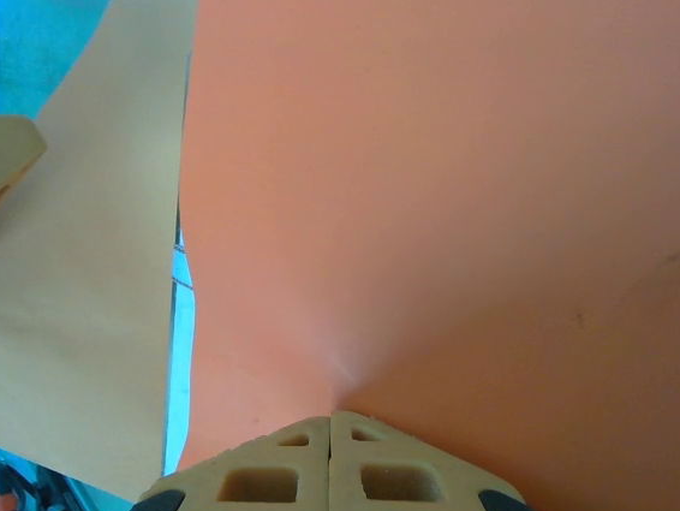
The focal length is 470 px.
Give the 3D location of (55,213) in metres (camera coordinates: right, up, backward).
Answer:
(-0.121, 0.018, -0.198)

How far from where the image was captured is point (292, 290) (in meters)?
0.108

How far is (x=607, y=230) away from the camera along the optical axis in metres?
0.070

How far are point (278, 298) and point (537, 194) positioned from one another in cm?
6.1

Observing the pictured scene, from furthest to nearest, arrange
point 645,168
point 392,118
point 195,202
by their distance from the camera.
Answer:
1. point 195,202
2. point 392,118
3. point 645,168

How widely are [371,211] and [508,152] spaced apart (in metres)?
0.028

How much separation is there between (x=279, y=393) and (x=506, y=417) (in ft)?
0.179

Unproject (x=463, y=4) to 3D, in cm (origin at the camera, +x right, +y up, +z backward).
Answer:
(2.1, 4.2, -8.0)

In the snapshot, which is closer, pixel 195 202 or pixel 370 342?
pixel 370 342

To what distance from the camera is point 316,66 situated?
0.325 ft

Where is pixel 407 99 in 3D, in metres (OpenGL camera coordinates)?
(0.012, 0.029, -0.088)

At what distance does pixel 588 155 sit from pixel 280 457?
2.57 inches

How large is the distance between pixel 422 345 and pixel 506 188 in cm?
3.3

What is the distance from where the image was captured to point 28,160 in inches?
7.31

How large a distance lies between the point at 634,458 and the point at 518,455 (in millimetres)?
18

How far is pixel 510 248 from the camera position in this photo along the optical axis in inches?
3.13

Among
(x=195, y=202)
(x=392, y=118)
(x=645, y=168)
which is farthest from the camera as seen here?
(x=195, y=202)

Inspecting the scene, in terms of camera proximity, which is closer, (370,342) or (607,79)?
(607,79)

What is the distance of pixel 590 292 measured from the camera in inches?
2.84

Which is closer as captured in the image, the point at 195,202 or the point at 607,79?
the point at 607,79

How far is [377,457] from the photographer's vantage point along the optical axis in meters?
0.072

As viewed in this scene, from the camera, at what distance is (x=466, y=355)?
0.279ft

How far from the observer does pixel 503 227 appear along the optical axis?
0.080m
